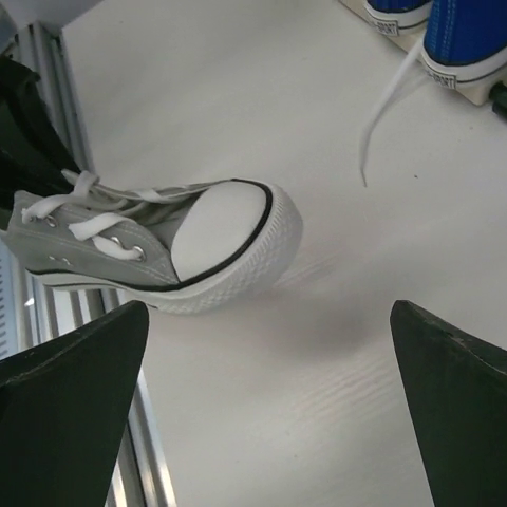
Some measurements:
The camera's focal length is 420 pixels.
Q: Pushing the held shoe at pixel (184, 243) in a straight line until it touches the blue shoes at pixel (490, 26): which way does the held shoe at pixel (184, 243) travel in the camera's view, right or left?
A: right
Q: Suppose a robot must pull the blue shoes at pixel (490, 26), not push it, so it ends up further off-centre in the image. Which side of the blue shoes at pixel (490, 26) should the gripper hold, right or left?
A: right
